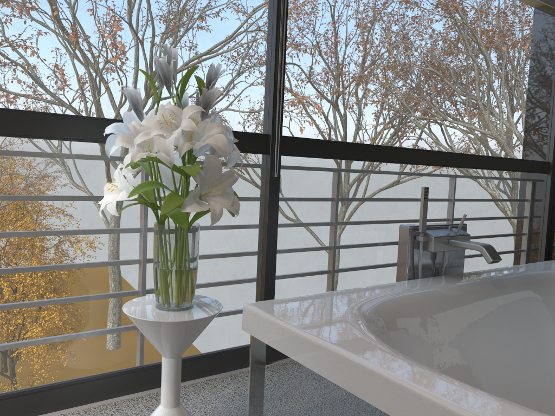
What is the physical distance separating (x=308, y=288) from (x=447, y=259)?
1.59m

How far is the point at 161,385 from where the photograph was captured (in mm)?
1513

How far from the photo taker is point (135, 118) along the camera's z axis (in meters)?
1.47

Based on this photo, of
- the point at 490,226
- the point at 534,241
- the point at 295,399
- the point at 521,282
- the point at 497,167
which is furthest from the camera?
the point at 534,241

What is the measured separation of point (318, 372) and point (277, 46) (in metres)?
1.49

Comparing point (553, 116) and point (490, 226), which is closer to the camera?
point (553, 116)

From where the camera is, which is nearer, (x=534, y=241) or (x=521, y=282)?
(x=521, y=282)

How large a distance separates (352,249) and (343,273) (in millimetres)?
200

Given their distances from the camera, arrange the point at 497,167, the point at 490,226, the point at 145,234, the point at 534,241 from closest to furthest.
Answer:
the point at 497,167, the point at 490,226, the point at 145,234, the point at 534,241

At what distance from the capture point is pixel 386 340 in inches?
58.3

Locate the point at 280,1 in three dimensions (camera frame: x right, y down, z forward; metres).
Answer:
(0.01, -0.90, 2.15)

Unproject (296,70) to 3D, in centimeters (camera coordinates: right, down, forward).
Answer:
(15, -104, 376)

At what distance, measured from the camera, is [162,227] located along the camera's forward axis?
1.43 metres

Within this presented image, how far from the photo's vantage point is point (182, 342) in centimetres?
145

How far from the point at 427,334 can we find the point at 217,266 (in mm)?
1912

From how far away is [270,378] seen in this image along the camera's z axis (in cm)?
212

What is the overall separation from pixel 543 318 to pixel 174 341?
1.62 meters

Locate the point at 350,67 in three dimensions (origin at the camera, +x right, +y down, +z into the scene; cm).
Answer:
(60, -111, 394)

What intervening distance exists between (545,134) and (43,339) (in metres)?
7.11

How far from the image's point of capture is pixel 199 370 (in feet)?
6.86

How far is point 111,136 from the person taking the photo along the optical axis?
1.51 metres

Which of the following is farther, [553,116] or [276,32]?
[553,116]

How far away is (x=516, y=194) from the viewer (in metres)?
17.6
